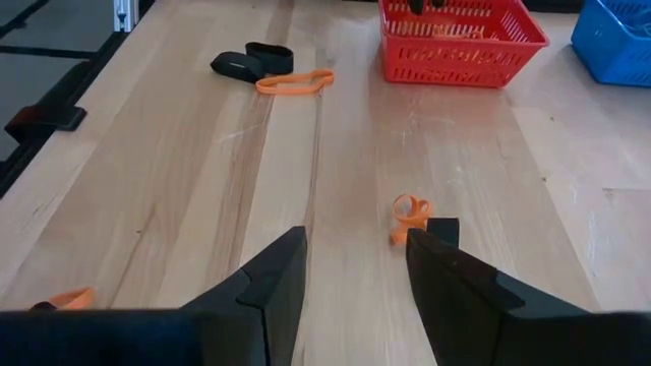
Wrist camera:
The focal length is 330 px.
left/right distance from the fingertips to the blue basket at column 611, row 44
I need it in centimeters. It's 27.9cm right.
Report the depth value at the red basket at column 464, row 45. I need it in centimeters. Approximately 29.9cm.
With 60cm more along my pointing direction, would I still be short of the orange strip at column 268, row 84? no
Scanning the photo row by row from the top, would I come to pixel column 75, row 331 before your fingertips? No.
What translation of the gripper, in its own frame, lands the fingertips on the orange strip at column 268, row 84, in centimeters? It's 7.0cm left, 3.4cm up and 24.6cm forward.
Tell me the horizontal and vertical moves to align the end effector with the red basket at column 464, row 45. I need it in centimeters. Move 11.4cm right and 7.0cm up.
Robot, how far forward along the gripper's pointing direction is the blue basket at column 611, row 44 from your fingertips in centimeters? It's 26.6cm.
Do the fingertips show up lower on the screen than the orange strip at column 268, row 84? Yes.
